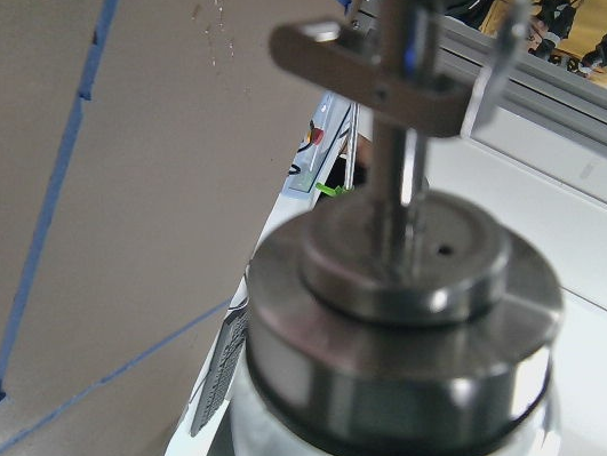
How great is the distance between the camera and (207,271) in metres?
0.59

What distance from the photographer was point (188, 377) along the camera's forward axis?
742 millimetres

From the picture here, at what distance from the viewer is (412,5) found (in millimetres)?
132

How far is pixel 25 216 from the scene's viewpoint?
29.1 centimetres

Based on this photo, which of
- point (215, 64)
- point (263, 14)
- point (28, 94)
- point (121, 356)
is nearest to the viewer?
point (28, 94)

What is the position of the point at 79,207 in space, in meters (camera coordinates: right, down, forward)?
(-0.136, -0.013, 0.329)

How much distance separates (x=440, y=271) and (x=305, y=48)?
76 mm

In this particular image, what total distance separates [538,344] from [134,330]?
1.366 ft

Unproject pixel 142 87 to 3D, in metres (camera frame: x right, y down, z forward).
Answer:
(-0.098, -0.086, 0.326)

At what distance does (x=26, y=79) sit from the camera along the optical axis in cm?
24.6

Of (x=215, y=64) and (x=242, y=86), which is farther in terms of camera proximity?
(x=242, y=86)

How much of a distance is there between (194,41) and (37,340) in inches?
8.83

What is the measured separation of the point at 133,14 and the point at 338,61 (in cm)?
18.3

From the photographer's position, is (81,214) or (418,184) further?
(81,214)

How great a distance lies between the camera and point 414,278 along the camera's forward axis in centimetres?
14.8

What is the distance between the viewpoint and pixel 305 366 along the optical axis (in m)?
0.15

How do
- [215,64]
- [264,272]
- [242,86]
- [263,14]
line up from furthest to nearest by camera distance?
[242,86], [263,14], [215,64], [264,272]

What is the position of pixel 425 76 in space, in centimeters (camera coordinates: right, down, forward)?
(3.2, -4.0, 13.9)

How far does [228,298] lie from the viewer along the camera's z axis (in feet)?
2.38

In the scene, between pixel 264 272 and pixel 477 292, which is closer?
pixel 477 292

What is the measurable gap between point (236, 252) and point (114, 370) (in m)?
0.21

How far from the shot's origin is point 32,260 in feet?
1.03

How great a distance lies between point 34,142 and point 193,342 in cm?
45.3
